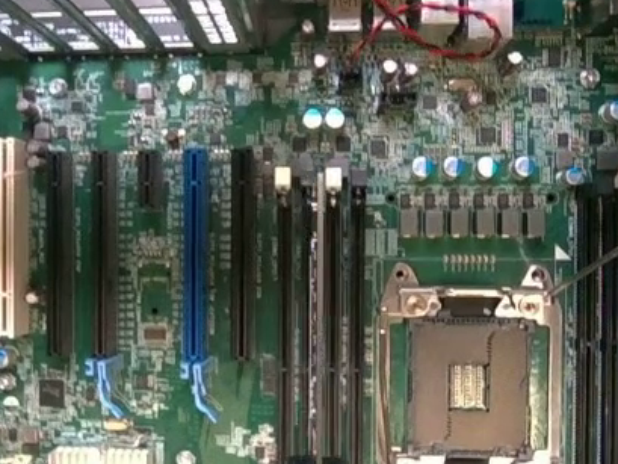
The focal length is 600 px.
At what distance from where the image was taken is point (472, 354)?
0.255 metres

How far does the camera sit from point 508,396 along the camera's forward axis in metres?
0.254

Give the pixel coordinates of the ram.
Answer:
[316, 334]

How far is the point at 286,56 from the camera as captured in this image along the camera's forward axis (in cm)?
26.1

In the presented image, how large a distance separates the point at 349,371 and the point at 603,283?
112mm

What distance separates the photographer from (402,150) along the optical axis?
25.9cm

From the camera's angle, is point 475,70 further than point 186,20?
Yes

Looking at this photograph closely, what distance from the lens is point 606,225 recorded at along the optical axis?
0.825ft

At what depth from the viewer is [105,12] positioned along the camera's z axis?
0.716 ft

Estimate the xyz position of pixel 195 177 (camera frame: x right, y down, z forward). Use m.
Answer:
(-0.049, -0.023, 0.253)

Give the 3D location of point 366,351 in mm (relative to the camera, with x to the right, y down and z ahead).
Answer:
(24, 51, 256)

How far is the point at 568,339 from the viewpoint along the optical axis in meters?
0.255

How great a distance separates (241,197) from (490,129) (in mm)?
109

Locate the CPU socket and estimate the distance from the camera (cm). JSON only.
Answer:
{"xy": [470, 387], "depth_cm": 25.4}

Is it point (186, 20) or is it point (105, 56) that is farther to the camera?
point (105, 56)

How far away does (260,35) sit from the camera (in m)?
0.251

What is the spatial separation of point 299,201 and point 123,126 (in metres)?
0.086

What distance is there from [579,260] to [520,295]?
0.093 ft
